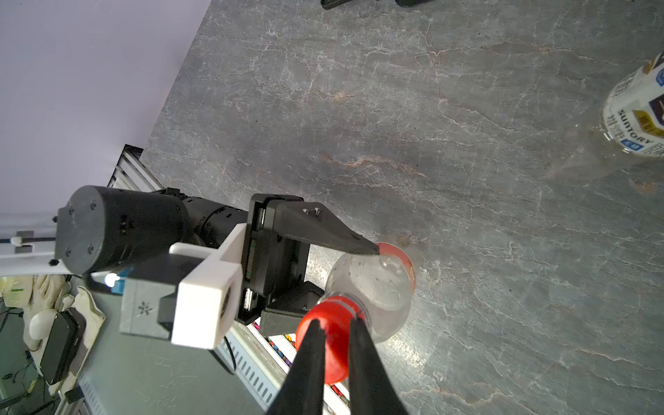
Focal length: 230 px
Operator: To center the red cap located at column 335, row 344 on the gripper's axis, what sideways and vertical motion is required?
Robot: The move is 0 mm left and 3 mm down.
